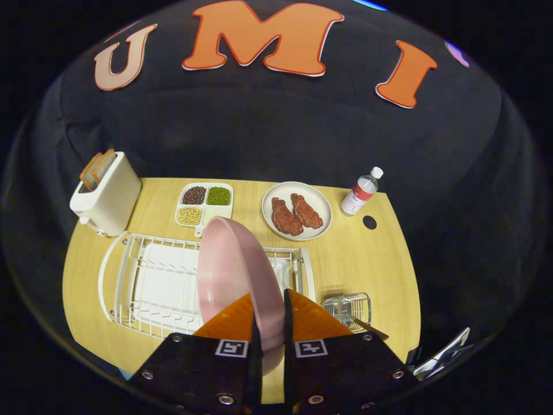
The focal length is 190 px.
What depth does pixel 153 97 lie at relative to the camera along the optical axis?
360 mm

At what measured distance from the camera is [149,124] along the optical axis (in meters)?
0.441

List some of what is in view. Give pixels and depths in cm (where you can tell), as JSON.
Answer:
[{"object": "toaster", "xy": [106, 193]}, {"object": "pink plate", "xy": [233, 270]}, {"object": "white dish rack", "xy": [151, 282], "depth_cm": 31.8}]

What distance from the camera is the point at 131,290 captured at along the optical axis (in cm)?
28.7

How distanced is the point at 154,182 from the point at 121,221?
193mm

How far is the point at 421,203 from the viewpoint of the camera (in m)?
0.701

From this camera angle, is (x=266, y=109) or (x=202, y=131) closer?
(x=266, y=109)

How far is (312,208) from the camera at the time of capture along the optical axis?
512 millimetres

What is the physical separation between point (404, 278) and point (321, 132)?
54.8 centimetres

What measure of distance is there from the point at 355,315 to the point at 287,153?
0.544 meters

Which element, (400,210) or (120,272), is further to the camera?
(400,210)

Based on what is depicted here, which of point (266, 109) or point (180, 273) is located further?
point (266, 109)

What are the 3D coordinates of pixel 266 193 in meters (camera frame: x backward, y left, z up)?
(-0.505, 0.027, 0.044)

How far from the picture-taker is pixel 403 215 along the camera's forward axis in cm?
77.8

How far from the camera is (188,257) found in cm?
37.3

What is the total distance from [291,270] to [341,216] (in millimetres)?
247

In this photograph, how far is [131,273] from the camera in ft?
1.024

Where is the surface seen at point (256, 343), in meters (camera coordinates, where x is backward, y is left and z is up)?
(-0.067, 0.009, -0.074)
